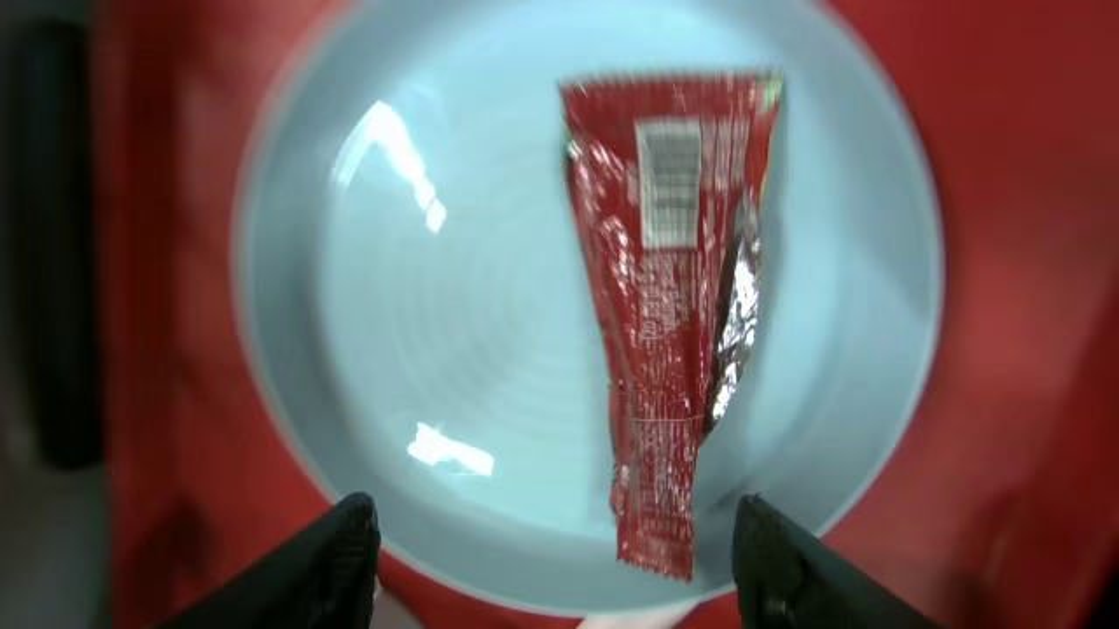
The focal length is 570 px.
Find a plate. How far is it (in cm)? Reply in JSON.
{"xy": [417, 313], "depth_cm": 17.6}
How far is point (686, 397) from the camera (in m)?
0.144
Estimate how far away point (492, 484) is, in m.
0.183
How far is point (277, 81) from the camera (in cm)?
17.1
